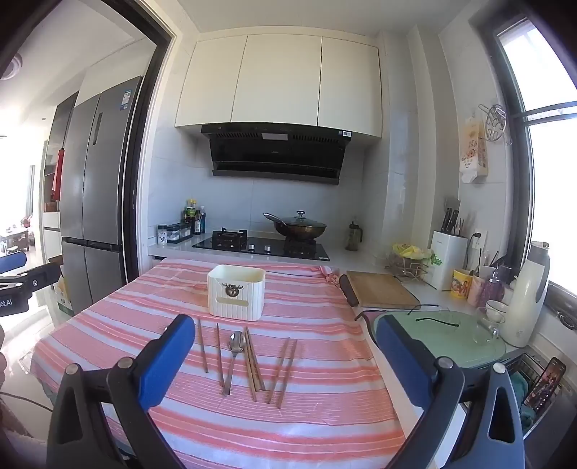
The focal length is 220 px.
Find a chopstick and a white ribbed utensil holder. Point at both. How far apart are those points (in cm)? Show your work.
Chopstick: at (285, 381), depth ≈ 39.6 cm
White ribbed utensil holder: at (235, 287), depth ≈ 59.5 cm
Offset in the image plane ≈ 21.6 cm
Depth offset = 59.5 − 39.6 = 19.9 cm
Distance = √(offset in the image plane² + depth offset²) = √(21.6² + 19.9²) = 29.4 cm
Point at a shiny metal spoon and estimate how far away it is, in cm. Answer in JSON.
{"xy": [237, 339], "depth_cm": 49.9}
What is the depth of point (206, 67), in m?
1.013
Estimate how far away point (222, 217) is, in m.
1.603
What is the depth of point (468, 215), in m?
0.759
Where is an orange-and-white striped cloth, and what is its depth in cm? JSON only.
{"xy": [337, 419], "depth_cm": 29.7}
